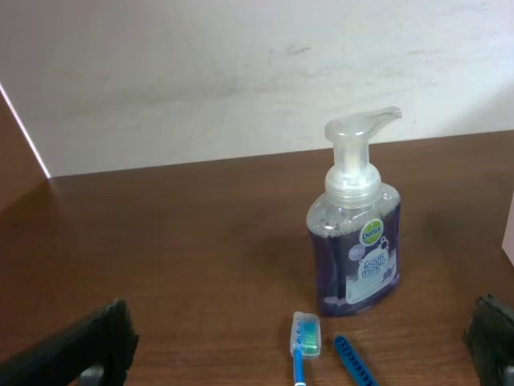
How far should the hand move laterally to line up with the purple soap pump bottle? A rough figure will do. Right by 36 mm.
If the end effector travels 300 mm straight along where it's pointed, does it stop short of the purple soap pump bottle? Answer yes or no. No.
